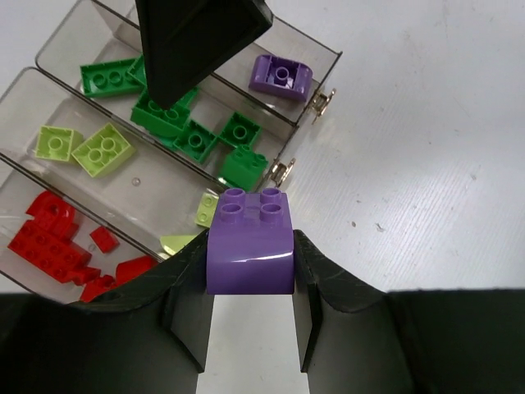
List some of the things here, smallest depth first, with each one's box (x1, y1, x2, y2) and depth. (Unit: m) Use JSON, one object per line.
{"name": "red toy block", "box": [66, 267, 101, 286], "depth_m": 0.290}
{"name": "green toy block", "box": [218, 145, 268, 191], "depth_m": 0.293}
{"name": "red toy block", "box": [8, 220, 91, 283], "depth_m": 0.298}
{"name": "green toy block", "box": [34, 126, 84, 163], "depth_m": 0.306}
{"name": "red toy block", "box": [26, 190, 79, 241], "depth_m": 0.306}
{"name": "green toy block", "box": [194, 193, 218, 228], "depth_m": 0.309}
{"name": "green toy block", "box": [72, 123, 135, 177], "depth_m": 0.309}
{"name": "red toy block", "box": [90, 227, 120, 254], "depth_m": 0.312}
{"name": "green toy block", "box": [175, 120, 217, 163], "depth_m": 0.319}
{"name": "green toy block", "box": [80, 59, 144, 98], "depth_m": 0.322}
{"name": "green toy block", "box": [219, 112, 261, 148], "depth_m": 0.323}
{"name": "clear plastic bin", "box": [36, 0, 299, 179], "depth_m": 0.340}

